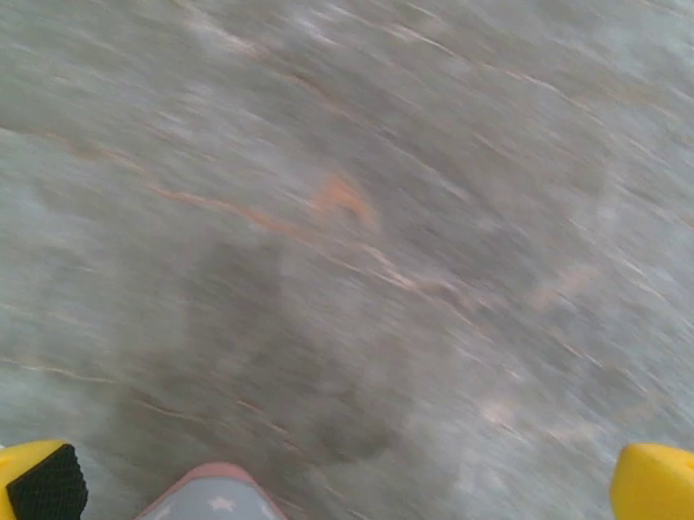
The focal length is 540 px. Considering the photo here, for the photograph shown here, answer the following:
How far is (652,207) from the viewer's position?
7.07 inches

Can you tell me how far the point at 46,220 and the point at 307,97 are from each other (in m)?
0.079

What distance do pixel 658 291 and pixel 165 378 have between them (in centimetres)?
15.9

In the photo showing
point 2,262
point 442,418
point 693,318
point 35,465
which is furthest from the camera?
point 693,318

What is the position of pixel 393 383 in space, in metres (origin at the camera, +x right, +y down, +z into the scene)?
(0.014, 0.037, 0.158)

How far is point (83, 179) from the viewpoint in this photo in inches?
5.60

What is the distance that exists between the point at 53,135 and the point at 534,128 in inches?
5.57

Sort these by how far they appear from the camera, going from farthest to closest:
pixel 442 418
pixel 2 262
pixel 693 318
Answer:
1. pixel 693 318
2. pixel 442 418
3. pixel 2 262

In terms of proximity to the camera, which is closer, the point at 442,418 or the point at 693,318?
the point at 442,418

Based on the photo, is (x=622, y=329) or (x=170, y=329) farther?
(x=622, y=329)

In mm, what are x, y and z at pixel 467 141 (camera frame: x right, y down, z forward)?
(37, -36, 166)

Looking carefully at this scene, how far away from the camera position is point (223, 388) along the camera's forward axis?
14.8 cm

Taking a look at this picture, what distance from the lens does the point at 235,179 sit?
0.151 meters

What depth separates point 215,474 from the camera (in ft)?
0.465

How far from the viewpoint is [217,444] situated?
147mm

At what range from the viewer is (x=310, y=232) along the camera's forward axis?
0.508 feet

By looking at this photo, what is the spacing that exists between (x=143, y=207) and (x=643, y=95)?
0.164 metres

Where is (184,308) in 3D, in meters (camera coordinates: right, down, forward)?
(-0.045, 0.014, 0.146)

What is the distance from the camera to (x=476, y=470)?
0.163 m

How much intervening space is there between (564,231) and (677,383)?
0.216 feet

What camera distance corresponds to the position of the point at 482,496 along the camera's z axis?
163 mm

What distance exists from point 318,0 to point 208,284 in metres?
0.089

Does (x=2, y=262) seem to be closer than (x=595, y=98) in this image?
Yes
